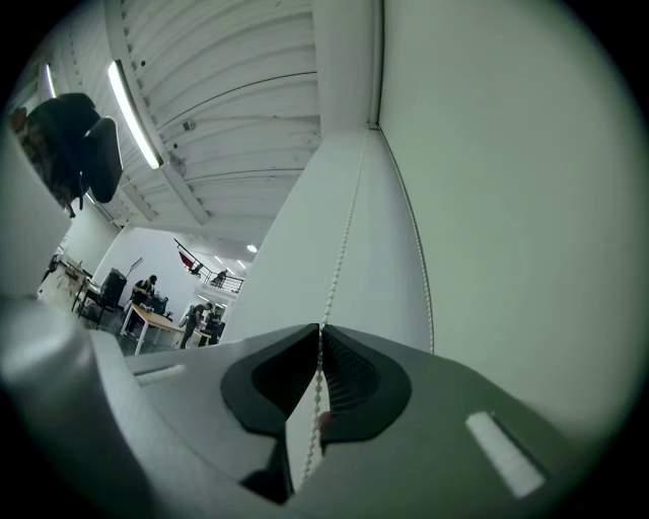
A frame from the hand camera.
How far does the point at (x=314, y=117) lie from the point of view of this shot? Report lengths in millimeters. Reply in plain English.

Measured from the camera, the point at (x=314, y=117) is 792 mm away.

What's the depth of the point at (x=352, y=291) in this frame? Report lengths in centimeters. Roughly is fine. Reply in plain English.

Along the camera's viewing axis, the point at (x=352, y=291) is 16 cm out.

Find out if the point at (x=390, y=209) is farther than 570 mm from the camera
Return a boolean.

False

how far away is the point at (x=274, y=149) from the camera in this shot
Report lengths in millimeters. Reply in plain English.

The estimated depth of the point at (x=274, y=149) from the camera is 1022 mm.

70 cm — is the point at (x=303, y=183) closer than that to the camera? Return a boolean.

True

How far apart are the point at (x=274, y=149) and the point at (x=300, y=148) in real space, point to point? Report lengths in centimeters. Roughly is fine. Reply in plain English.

The straight-line distance between the point at (x=274, y=149) and the point at (x=300, y=148) is 22 cm.

